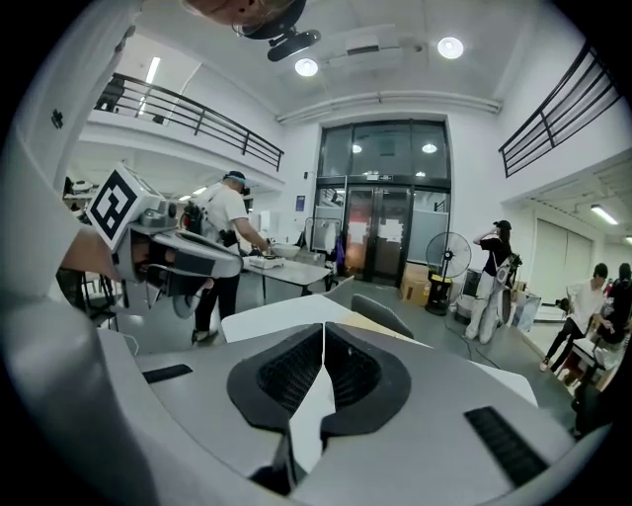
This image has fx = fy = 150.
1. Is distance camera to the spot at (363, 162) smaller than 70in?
no
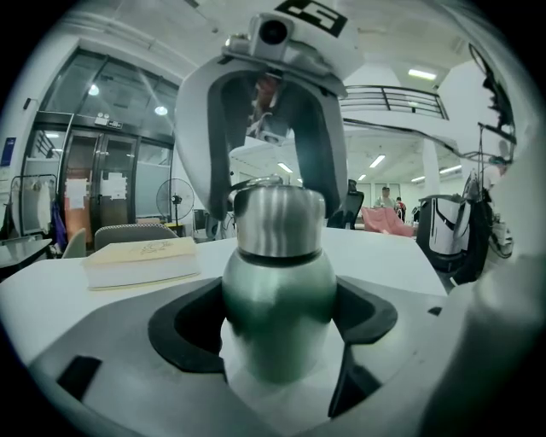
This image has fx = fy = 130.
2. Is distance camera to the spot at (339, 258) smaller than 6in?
no
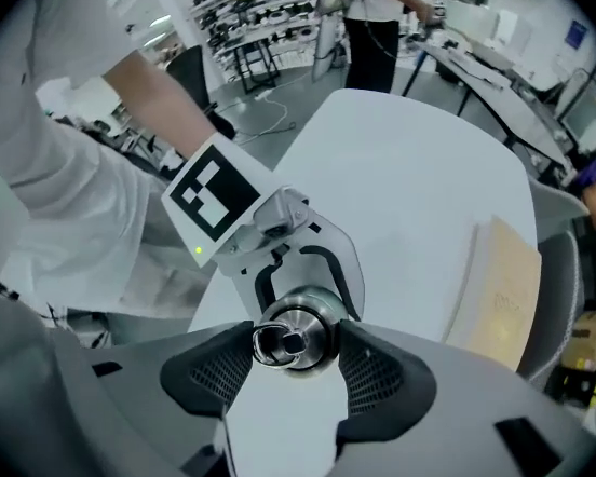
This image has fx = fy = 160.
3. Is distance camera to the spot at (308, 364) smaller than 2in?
no
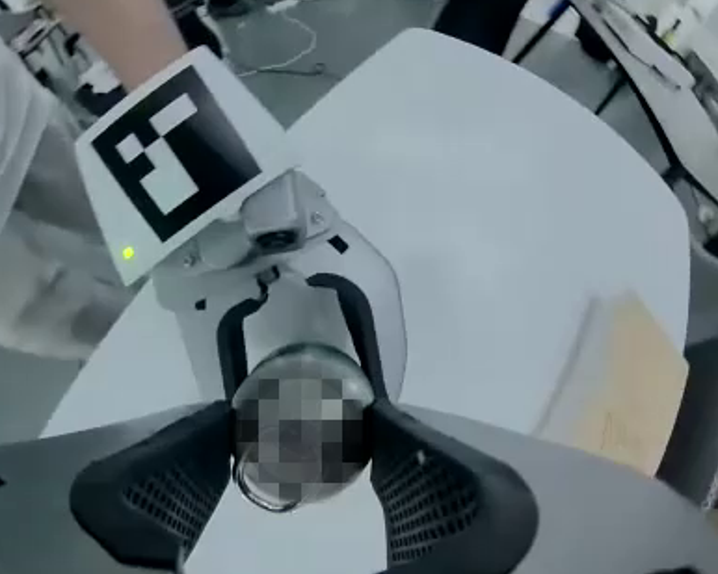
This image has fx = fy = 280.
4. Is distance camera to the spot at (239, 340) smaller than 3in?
no
